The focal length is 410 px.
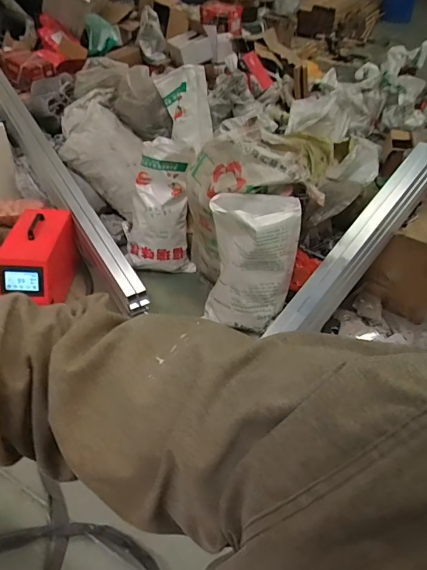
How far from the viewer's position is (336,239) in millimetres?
2071

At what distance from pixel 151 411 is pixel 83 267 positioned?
2141 millimetres

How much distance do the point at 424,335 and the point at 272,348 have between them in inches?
88.96

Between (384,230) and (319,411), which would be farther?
(384,230)

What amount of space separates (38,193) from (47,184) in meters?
0.129

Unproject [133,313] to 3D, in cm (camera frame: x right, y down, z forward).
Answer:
(-38.7, 13.7, 201.1)

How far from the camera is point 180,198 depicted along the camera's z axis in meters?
2.205

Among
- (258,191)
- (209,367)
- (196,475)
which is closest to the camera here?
(196,475)

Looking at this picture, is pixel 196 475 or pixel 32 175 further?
pixel 32 175

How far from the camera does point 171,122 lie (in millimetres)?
2492

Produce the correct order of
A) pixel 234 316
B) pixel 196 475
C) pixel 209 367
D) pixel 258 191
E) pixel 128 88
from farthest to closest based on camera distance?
1. pixel 128 88
2. pixel 234 316
3. pixel 258 191
4. pixel 209 367
5. pixel 196 475

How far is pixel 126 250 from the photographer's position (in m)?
2.378

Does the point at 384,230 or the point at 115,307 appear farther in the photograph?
the point at 115,307

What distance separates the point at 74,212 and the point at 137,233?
1.158 feet

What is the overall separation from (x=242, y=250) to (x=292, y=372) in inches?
62.67

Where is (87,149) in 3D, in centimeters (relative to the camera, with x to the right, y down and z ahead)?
(-74.6, -80.3, 245.9)

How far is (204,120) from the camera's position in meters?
2.449

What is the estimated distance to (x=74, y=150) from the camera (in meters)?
2.477

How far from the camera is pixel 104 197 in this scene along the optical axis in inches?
100.22

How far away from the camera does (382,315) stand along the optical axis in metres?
2.162

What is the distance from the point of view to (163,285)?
92.79 inches

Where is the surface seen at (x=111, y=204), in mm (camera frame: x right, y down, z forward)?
(-625, -495, 2536)

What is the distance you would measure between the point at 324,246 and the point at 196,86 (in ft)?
3.779
